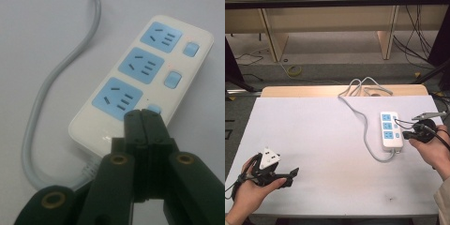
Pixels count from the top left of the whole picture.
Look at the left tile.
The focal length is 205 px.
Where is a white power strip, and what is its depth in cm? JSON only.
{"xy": [144, 70], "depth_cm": 18.9}
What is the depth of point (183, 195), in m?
0.060
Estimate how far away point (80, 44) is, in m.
0.236
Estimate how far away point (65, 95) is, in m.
0.214
